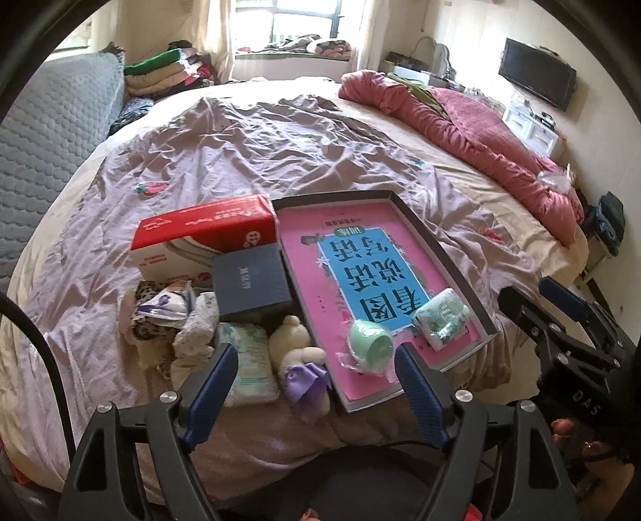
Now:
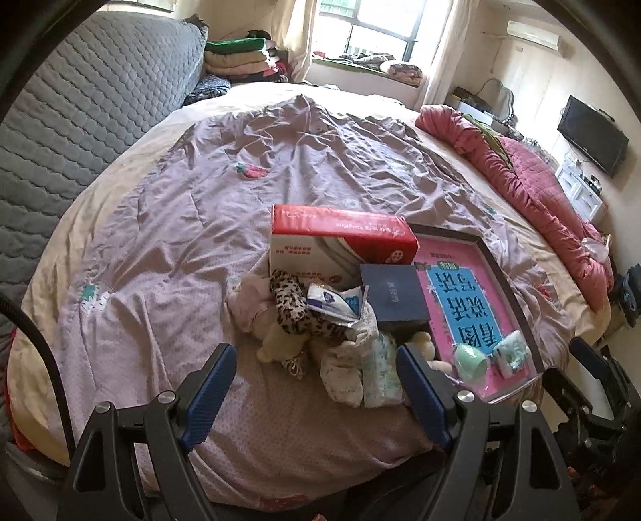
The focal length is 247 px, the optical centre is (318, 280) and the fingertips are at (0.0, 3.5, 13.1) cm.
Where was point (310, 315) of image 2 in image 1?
[144, 321]
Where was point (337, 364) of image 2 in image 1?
[181, 365]
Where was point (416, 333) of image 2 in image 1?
[285, 318]
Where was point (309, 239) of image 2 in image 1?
[161, 246]
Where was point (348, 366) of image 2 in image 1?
[190, 366]
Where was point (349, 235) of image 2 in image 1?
[195, 230]
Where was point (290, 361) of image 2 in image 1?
[163, 366]
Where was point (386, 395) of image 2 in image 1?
[239, 393]
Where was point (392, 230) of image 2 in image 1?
[245, 212]
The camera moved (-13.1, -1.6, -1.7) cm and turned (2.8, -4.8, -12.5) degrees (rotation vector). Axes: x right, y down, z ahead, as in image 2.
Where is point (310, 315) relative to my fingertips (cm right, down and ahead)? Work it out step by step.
In image 1: (144, 321)
Lens distortion: too large to triangulate
Depth by eye ≈ 19.6 cm
Right of the camera = (x - centre x) · depth / focal length = (310 - 318) · 19.6 / 247 = -0.6 cm
Down from the camera = (y - centre y) · depth / focal length = (315 - 280) · 19.6 / 247 = 2.8 cm
From the fingertips = (right, down, depth) - fingertips = (-0.6, 2.8, 19.6) - (0.0, 3.5, 13.1) = (-0.6, -0.7, 6.5) cm
Is that point where the fingertips would close? no
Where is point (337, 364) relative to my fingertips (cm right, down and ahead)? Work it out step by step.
In image 1: (181, 365)
Lens distortion: too large to triangulate
Depth by eye ≈ 19.7 cm
Right of the camera ≈ 1.6 cm
Down from the camera ≈ 7.0 cm
From the fingertips = (right, down, depth) - fingertips = (1.6, 7.0, 19.7) - (0.0, 3.5, 13.1) = (1.6, 3.5, 6.6) cm
Is that point where the fingertips would close? no
